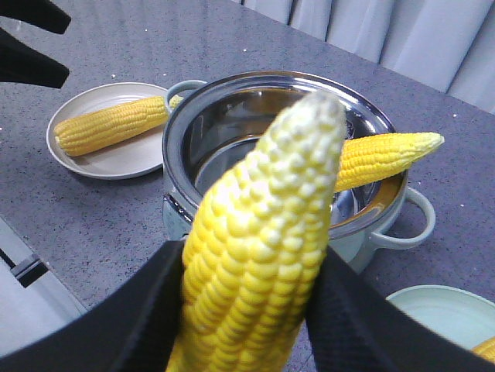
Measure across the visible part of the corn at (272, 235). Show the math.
Real size ~ 3.7 cm
Edges: (193, 223), (325, 244)
Size in the image = sqrt((325 - 193)**2 + (244 - 223)**2) = 134 px
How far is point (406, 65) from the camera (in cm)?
70.7
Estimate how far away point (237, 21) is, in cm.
82.3
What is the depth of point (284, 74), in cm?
46.0
